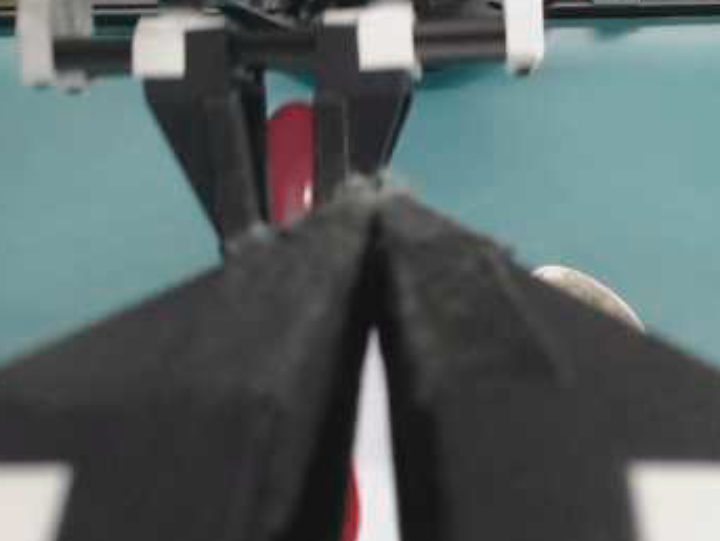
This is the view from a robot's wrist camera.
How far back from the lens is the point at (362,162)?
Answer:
approximately 34.9 cm
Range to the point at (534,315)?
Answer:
approximately 7.9 cm
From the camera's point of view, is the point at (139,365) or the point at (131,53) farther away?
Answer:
the point at (131,53)
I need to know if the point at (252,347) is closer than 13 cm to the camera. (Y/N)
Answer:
Y
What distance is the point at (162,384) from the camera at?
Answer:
approximately 6.9 cm
